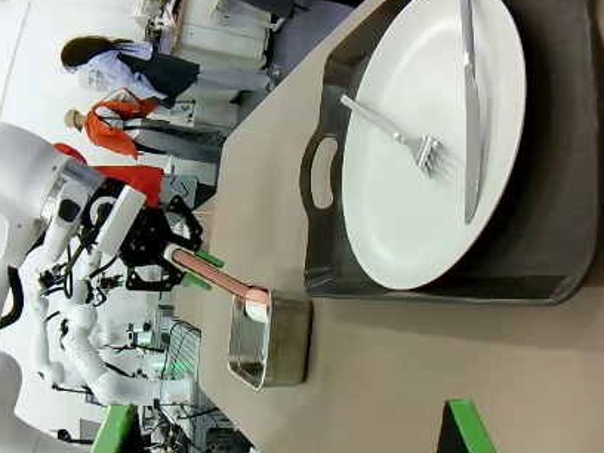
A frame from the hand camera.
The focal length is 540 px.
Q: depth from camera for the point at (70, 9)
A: 4418 millimeters
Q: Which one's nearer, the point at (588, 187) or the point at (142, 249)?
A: the point at (588, 187)
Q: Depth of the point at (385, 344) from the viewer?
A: 472 millimeters
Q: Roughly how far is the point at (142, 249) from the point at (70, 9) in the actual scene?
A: 4730 millimeters
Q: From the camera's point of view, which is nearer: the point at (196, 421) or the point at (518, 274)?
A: the point at (518, 274)
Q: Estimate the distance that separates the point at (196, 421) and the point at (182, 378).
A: 221 millimeters
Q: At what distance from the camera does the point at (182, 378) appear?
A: 2216 millimeters
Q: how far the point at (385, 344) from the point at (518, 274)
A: 176 millimeters
